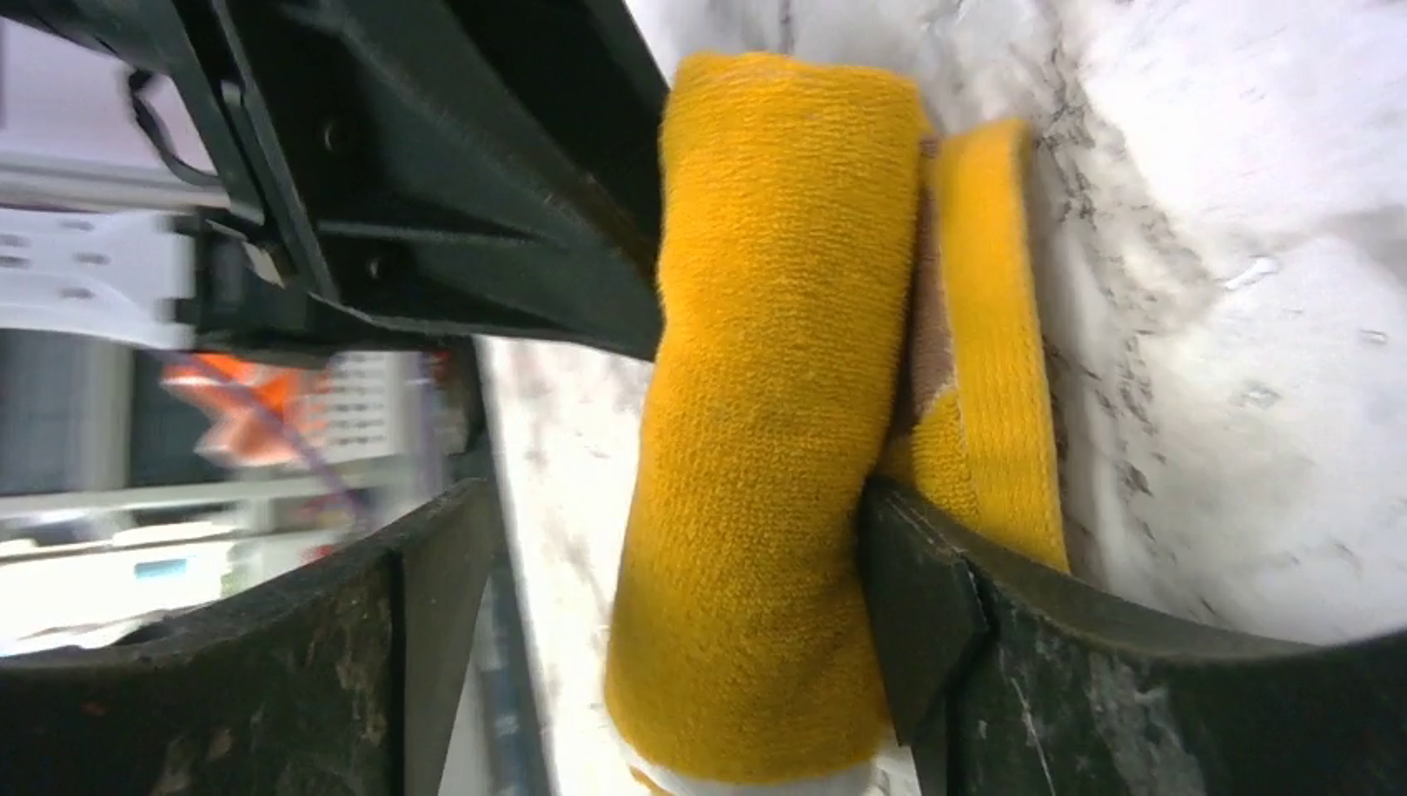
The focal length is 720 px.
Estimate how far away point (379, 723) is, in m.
0.095
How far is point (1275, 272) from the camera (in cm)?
9.6
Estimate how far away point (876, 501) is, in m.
0.131
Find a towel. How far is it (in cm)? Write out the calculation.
Pixel: (823, 199)
Edge pixels: (644, 416), (1053, 459)
Span in pixels = √((1053 − 644)² + (459 − 416)²) = 411 px
Real span ≈ 6.8 cm
Distance from the camera = focal length × real span / span in pixels = 720 × 6.8 / 411 = 11.9 cm
